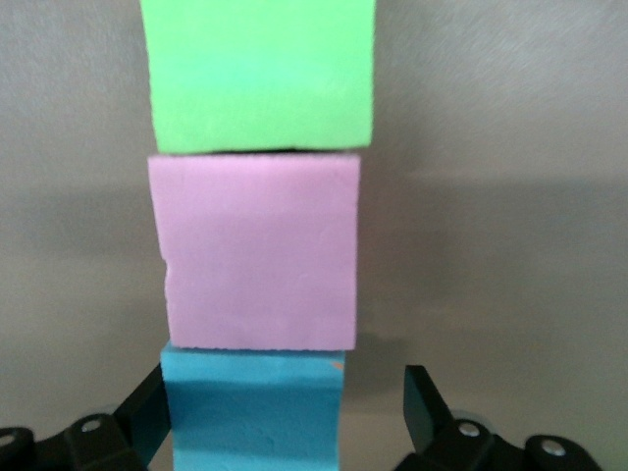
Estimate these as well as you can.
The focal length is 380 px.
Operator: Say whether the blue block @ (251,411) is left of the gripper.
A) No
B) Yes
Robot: B)
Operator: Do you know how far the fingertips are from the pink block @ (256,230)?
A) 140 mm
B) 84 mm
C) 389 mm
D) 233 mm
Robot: B)
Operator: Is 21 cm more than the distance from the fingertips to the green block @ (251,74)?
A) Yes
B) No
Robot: A)
